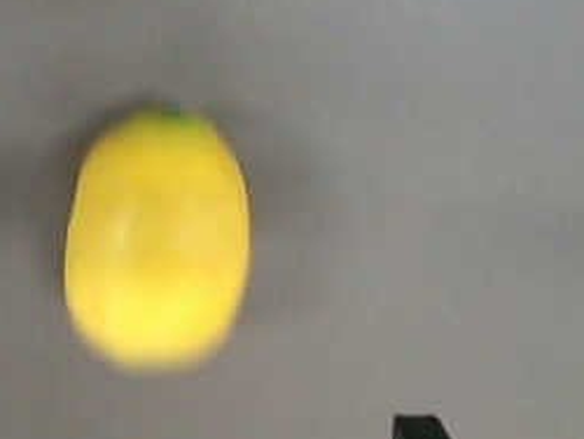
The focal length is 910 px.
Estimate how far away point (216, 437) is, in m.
0.36
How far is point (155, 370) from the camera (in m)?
0.36
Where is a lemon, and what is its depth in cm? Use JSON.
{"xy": [160, 241], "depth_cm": 27.7}
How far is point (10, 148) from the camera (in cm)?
33.8
